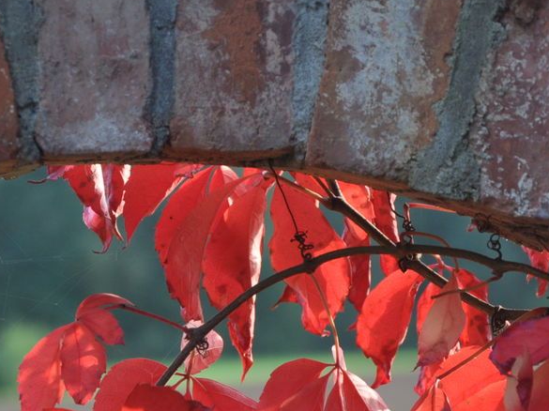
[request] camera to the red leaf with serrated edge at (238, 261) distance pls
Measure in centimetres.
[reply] roughly 108.8 cm
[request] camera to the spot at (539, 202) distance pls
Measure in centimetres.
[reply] roughly 93.4 cm
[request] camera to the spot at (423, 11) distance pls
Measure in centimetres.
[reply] roughly 93.3 cm
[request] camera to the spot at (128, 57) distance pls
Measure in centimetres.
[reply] roughly 93.1 cm
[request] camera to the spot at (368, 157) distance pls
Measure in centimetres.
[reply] roughly 93.8 cm
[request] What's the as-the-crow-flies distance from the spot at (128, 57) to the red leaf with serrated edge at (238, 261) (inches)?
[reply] roughly 7.4 in
